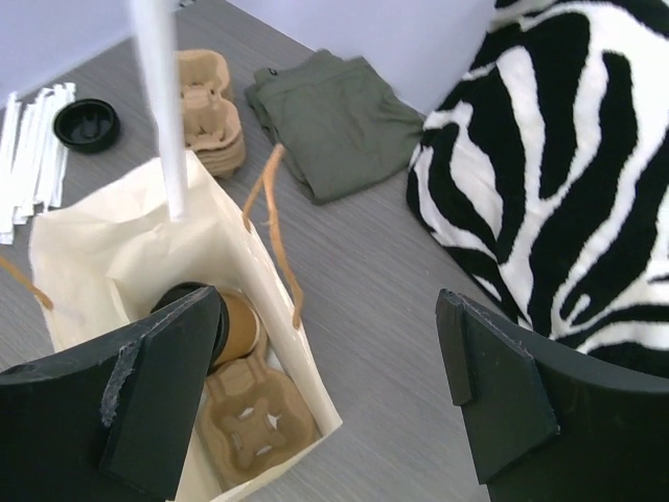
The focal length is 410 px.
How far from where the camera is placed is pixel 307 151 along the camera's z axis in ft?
2.021

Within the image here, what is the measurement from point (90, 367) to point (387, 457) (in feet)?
1.473

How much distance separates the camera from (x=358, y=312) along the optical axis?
21.11 inches

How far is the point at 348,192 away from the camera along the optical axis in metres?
0.612

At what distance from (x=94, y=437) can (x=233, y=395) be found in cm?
38.1

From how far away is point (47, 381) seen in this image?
0.209 ft

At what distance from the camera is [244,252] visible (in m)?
0.349

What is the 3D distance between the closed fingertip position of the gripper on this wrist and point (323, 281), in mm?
403

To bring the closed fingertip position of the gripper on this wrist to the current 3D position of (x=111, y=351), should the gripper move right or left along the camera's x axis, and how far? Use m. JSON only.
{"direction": "left", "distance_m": 0.045}

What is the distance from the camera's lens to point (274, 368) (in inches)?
19.30

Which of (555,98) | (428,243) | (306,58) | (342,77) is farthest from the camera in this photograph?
(306,58)

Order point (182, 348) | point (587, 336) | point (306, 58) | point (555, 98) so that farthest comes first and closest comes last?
point (306, 58), point (587, 336), point (555, 98), point (182, 348)

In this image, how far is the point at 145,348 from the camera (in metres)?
0.094

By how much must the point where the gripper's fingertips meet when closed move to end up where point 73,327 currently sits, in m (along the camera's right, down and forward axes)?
(-0.166, 0.032, 0.112)

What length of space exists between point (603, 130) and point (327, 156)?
1.157 feet

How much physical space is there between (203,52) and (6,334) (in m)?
0.464

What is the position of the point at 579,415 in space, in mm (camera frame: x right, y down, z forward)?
(40, 27, 66)

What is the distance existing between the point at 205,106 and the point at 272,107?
0.356 ft

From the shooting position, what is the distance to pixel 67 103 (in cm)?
64.6

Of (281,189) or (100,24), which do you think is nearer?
(281,189)

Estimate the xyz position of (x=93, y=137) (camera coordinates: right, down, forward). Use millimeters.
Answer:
(-366, -170, 612)

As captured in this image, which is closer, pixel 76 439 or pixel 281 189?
pixel 76 439

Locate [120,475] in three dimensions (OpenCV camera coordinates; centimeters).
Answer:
(-4.5, 4.7, 8.5)

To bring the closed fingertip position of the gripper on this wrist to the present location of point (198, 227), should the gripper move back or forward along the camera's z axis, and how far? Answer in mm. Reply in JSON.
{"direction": "forward", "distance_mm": 218}

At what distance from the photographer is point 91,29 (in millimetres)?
728

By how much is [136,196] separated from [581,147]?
1.383ft

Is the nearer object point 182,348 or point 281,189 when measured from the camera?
point 182,348
